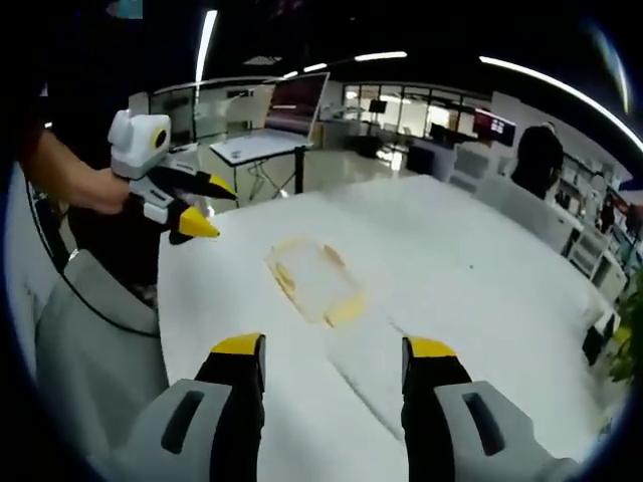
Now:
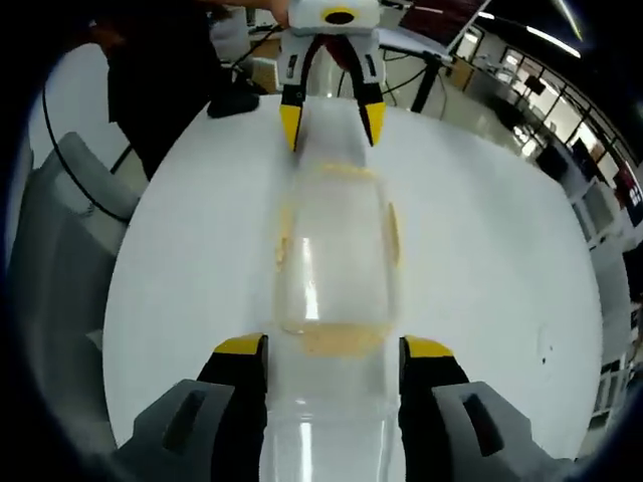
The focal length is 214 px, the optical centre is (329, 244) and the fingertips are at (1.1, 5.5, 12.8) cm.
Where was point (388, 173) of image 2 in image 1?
[311, 235]
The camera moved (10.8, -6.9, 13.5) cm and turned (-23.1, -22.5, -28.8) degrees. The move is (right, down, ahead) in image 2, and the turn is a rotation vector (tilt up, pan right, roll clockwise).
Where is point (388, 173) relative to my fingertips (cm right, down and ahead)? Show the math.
Same point in image 1: (311, 235)
Lens distortion: too large to triangulate
Depth by eye ≈ 25.8 cm
Right of the camera ≈ 7.6 cm
Down from the camera ≈ -9.2 cm
From the fingertips = (right, down, depth) - fingertips = (7.6, -9.2, 25.8) - (1.1, 5.5, 12.8) = (6.5, -14.7, 13.0) cm
Between the fingers? no
